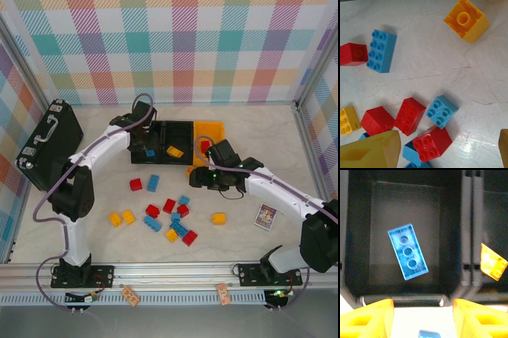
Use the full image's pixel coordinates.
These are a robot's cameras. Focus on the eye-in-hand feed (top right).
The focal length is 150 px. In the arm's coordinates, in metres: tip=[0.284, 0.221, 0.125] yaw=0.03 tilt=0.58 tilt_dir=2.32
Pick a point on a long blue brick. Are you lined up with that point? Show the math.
Long blue brick: at (382, 49)
Where the gripper would land: (483, 104)
Offset right in the image ≈ -0.150 m
Offset up in the image ≈ 0.079 m
Image right, in the arm's axes = (cos(yaw), sin(yaw)) = (cos(0.03), sin(0.03)) = (1.000, 0.030)
Image up, in the arm's axes = (-sin(yaw), cos(yaw)) = (-0.030, 1.000)
Move = offset right × image right + offset up × image up = -0.150 × (1.000, 0.030) + 0.079 × (-0.030, 1.000) = (-0.152, 0.074) m
New position = tip + move = (0.284, 0.221) + (-0.152, 0.074) = (0.132, 0.295) m
Length of the move = √((-0.152)² + 0.074²) = 0.169 m
Lined up (within 0.02 m)? 0.169 ≥ 0.02, so no
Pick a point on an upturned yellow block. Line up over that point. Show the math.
Upturned yellow block: at (466, 18)
Where the gripper would land: (483, 104)
Offset right in the image ≈ -0.010 m
Offset up in the image ≈ 0.098 m
Image right, in the arm's axes = (cos(yaw), sin(yaw)) = (cos(0.03), sin(0.03)) = (1.000, 0.030)
Image up, in the arm's axes = (-sin(yaw), cos(yaw)) = (-0.030, 1.000)
Move = offset right × image right + offset up × image up = -0.010 × (1.000, 0.030) + 0.098 × (-0.030, 1.000) = (-0.013, 0.098) m
New position = tip + move = (0.284, 0.221) + (-0.013, 0.098) = (0.271, 0.319) m
Length of the move = √((-0.013)² + 0.098²) = 0.099 m
Lined up before the move (within 0.02 m)? 0.099 ≥ 0.02, so no
